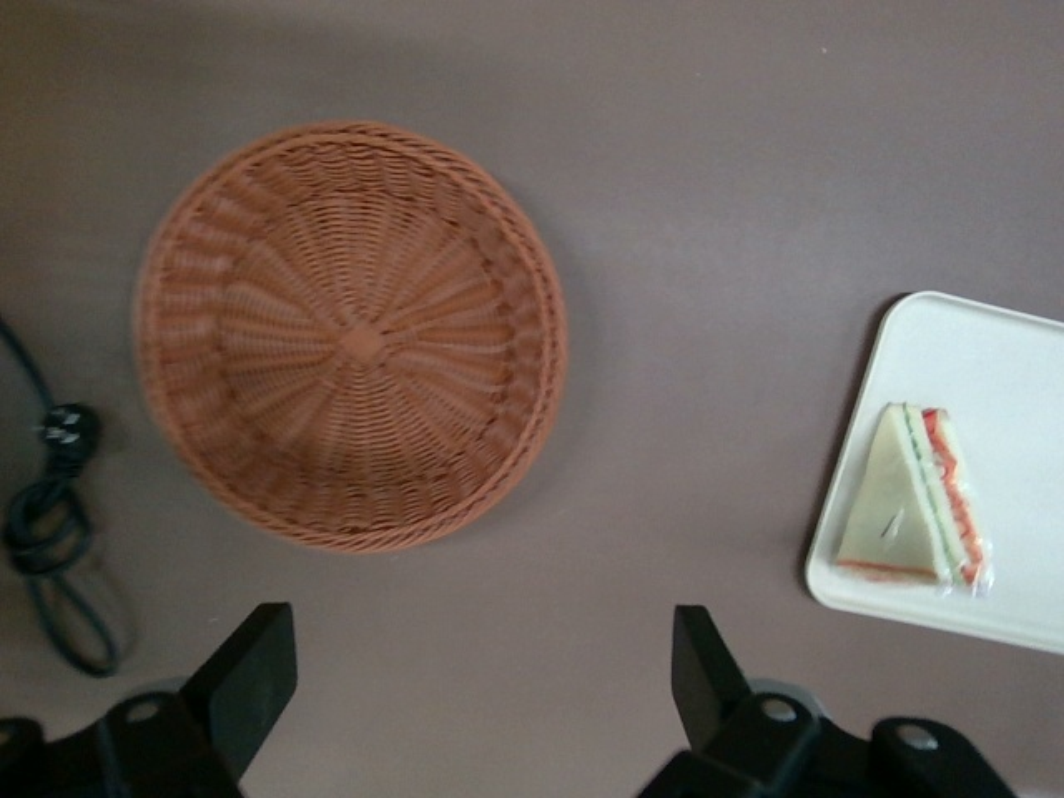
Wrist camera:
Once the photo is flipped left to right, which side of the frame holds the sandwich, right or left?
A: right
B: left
B: left
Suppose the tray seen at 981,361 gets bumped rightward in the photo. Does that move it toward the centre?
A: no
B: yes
A: no
